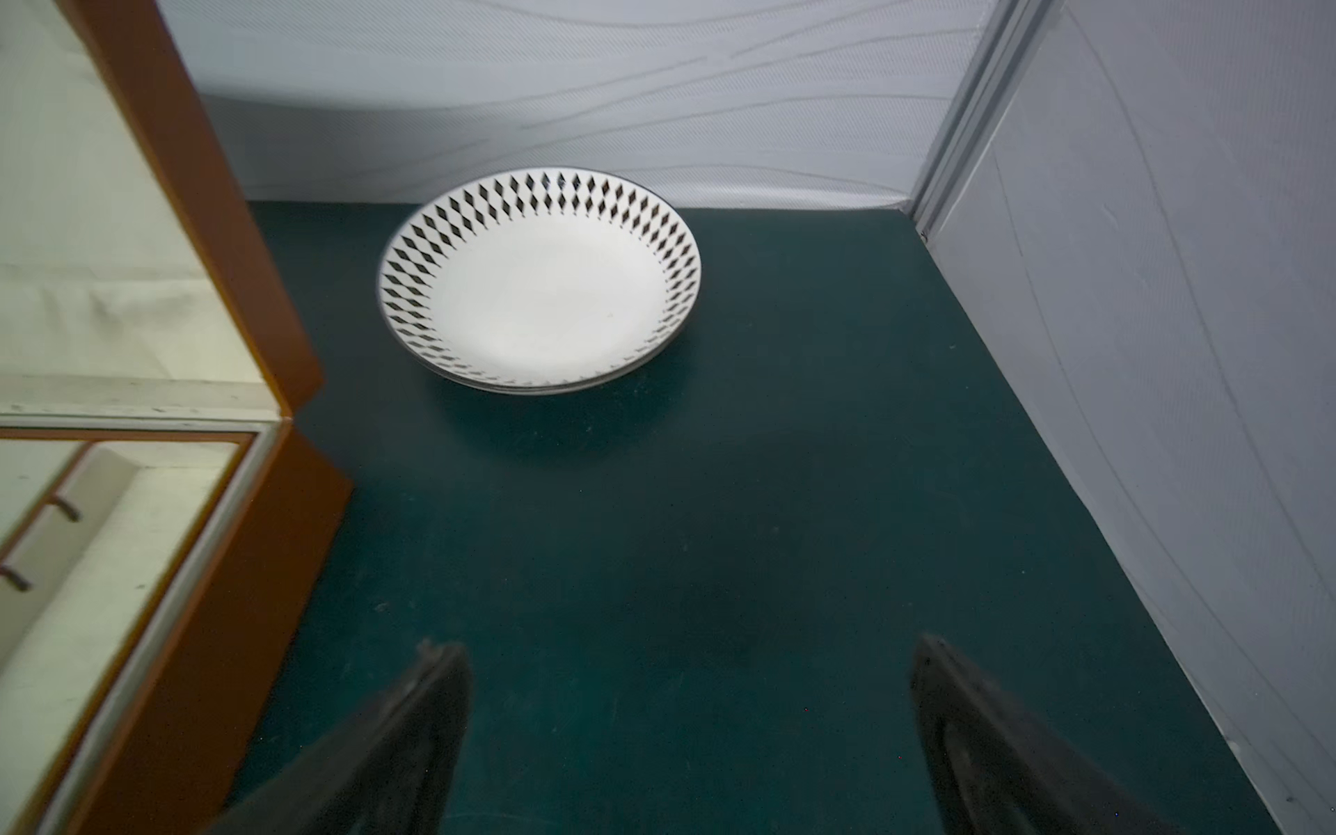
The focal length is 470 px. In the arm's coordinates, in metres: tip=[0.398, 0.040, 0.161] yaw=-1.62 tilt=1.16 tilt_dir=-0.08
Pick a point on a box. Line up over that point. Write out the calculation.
Box: pixel (218, 579)
Where the gripper would land: (657, 754)
Error right in the image ≈ -0.168 m
Error up in the image ≈ 0.041 m
Image right, in the arm's axes = (cos(yaw), sin(yaw)) = (cos(-1.62), sin(-1.62)) = (-0.049, -0.999)
Image up, in the arm's axes = (-sin(yaw), cos(yaw)) = (0.999, -0.049)
Move = error right * image right + error up * image up = -0.168 * (-0.049, -0.999) + 0.041 * (0.999, -0.049) = (0.049, 0.166) m
Goal = tip + move = (0.398, 0.040) + (0.049, 0.166) = (0.447, 0.206) m
Distance to move = sqrt(0.049^2 + 0.166^2) = 0.173 m
Lined up already (within 0.02 m)? 0.173 >= 0.02, so no
